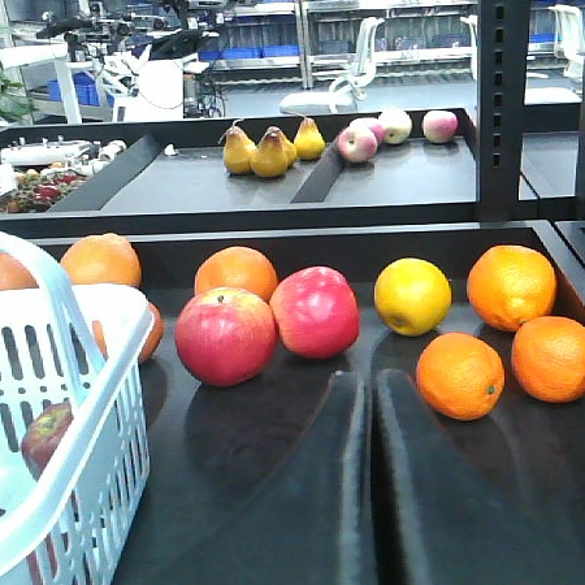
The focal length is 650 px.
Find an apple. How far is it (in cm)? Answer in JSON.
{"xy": [313, 306], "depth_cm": 61.9}
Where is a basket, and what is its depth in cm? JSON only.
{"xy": [74, 551], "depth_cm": 34.9}
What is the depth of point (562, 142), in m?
1.41
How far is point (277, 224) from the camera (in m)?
0.93
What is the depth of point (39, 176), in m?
1.34
